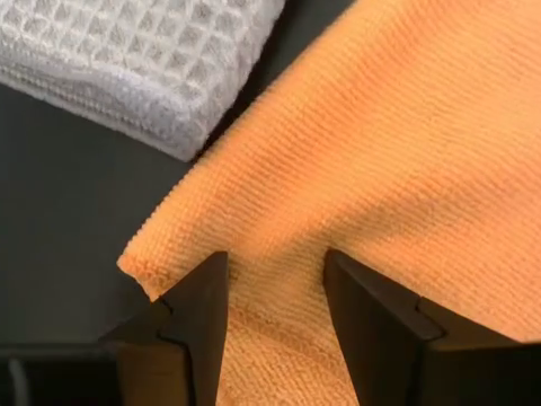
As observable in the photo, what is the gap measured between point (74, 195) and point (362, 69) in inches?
3.74

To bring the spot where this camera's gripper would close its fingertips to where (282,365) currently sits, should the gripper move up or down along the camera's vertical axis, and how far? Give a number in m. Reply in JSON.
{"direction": "down", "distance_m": 0.029}

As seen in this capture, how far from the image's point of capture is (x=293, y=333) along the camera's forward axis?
0.365 ft

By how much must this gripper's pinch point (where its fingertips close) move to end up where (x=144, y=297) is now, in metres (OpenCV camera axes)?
(-0.042, 0.010, 0.002)

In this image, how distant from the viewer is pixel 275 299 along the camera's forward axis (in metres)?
0.110

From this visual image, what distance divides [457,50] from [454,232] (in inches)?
2.10

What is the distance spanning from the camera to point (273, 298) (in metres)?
0.109

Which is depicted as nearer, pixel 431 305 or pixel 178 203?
pixel 431 305

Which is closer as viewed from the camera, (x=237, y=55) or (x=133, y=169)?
(x=237, y=55)

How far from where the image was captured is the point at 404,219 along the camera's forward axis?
0.108 meters

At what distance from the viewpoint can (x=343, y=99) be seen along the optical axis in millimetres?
105

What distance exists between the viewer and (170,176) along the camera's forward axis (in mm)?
111

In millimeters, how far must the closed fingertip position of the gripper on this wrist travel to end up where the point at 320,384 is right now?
37

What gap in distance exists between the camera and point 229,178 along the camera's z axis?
101mm

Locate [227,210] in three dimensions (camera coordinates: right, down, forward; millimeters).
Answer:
(-12, 2, 102)

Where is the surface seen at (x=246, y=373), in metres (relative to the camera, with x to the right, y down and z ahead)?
(-0.007, 0.051, 0.109)

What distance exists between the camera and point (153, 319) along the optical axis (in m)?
0.064

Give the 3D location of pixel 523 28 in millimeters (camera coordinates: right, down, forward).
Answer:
(72, -50, 109)

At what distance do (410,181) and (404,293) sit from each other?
0.131 feet

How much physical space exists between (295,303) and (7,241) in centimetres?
9.5

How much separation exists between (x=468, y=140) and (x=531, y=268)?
0.135 ft

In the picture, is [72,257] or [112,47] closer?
[112,47]

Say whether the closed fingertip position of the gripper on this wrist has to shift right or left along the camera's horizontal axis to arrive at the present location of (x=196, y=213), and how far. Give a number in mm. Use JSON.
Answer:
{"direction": "left", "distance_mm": 23}

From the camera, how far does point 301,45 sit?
110mm

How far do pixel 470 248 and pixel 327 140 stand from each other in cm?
5.2
